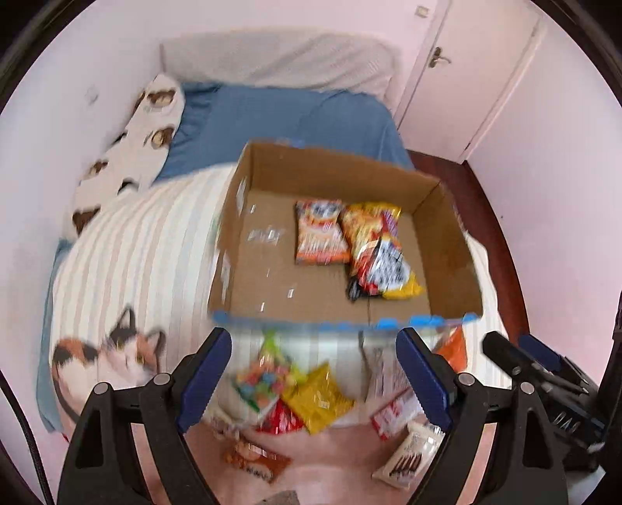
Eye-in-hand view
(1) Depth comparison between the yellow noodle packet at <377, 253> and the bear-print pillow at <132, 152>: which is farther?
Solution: That would be the bear-print pillow.
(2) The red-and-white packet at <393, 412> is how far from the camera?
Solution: Maybe 287 mm.
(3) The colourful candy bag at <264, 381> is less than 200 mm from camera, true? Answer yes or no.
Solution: No.
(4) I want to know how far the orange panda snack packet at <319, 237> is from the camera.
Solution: 344 mm or so.
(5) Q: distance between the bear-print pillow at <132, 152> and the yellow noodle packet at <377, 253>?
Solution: Estimated: 1137 mm.
